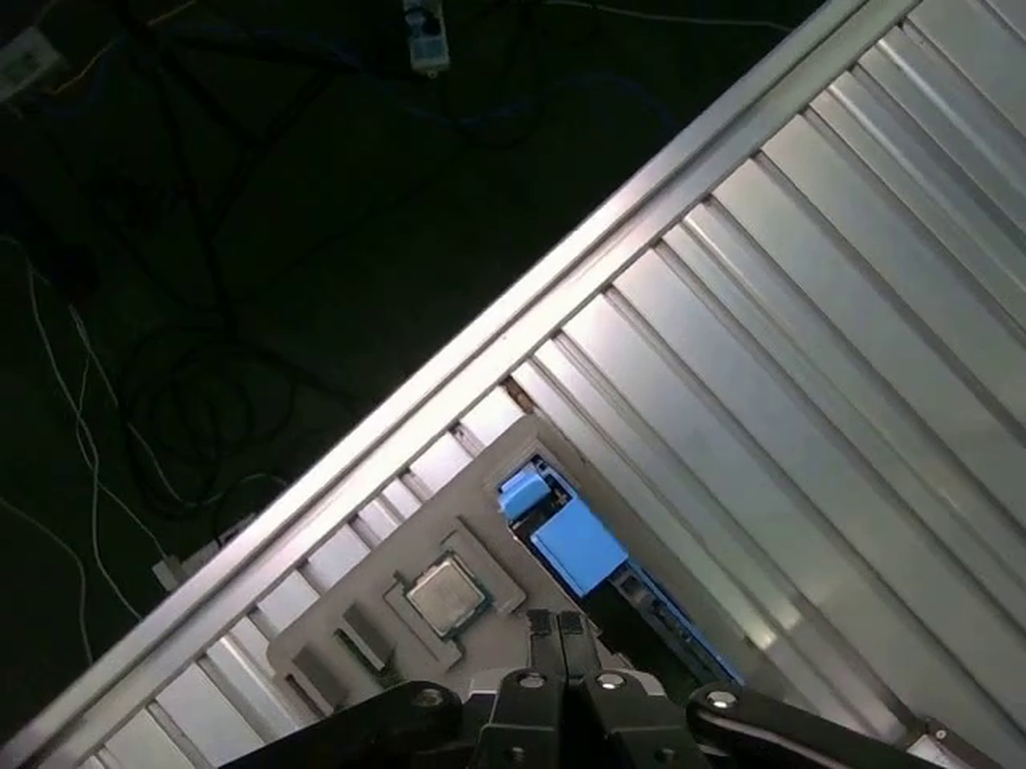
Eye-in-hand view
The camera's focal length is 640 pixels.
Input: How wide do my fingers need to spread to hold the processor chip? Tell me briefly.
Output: Close to 3 cm.
